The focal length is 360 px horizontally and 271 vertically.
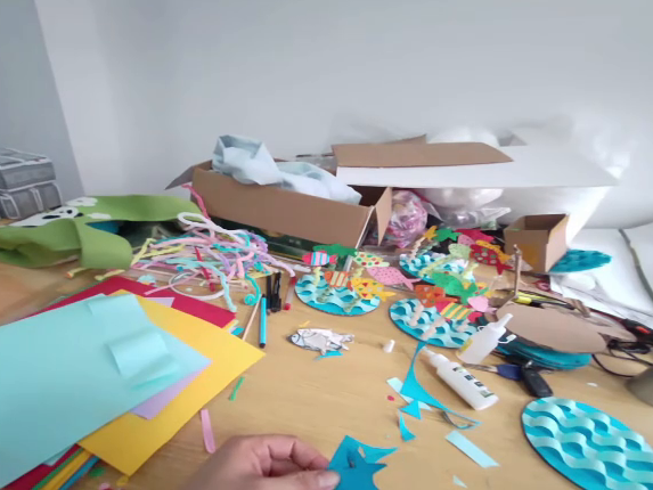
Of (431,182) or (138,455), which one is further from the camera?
(431,182)

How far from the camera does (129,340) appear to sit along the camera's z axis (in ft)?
1.25

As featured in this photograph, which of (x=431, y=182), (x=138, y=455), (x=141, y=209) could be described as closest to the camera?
(x=138, y=455)

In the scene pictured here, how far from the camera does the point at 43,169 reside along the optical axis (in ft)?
2.29

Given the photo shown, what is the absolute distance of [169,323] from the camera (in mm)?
424

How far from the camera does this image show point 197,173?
622mm

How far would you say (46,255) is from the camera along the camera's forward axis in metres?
0.52

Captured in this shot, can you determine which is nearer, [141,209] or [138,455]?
[138,455]

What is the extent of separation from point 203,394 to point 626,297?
0.85 meters

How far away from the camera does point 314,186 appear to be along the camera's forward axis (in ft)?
2.02

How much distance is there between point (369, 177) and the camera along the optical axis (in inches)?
27.91

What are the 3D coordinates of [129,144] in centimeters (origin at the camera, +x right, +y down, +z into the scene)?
(-67.2, -44.5, 125.3)

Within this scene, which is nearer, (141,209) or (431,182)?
(141,209)

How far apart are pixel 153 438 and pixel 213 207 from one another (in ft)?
1.58

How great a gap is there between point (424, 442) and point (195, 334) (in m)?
0.30

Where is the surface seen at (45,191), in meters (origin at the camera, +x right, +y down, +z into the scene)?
(-0.571, -0.140, 0.714)

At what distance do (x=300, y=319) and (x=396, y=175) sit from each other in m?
0.42

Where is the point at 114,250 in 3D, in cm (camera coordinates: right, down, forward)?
(-26.0, 1.0, 42.1)

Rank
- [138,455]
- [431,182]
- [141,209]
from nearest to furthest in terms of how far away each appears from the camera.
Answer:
[138,455] → [141,209] → [431,182]

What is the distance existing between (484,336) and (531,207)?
62.2cm

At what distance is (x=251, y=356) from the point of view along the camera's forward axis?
41.3cm

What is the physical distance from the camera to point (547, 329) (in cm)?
51.8

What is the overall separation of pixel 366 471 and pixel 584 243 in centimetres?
102.5
